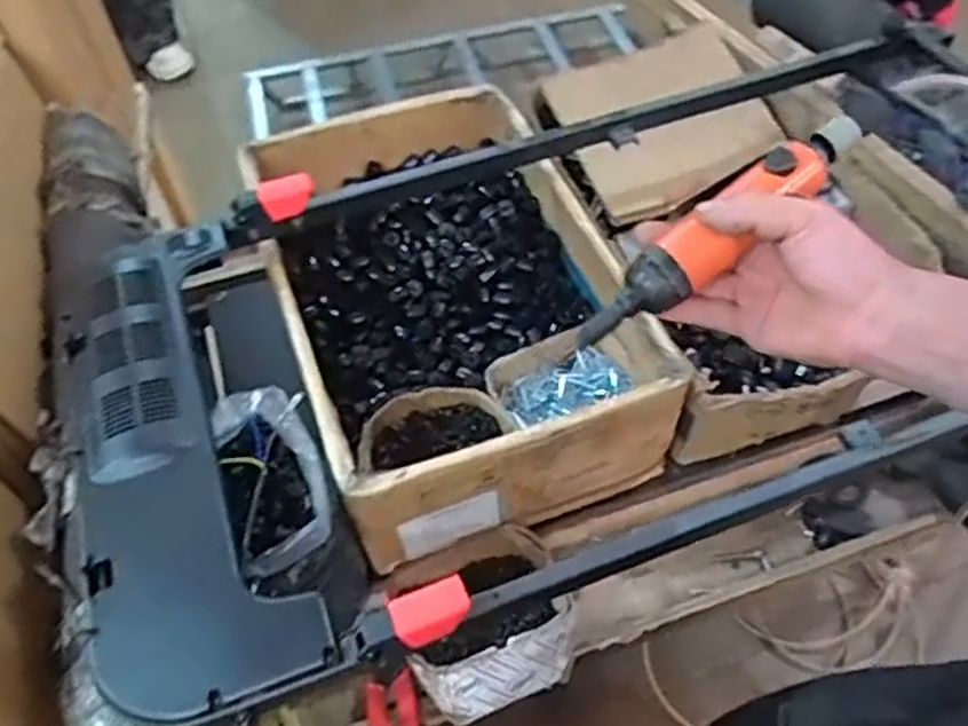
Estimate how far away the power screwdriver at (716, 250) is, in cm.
50.5
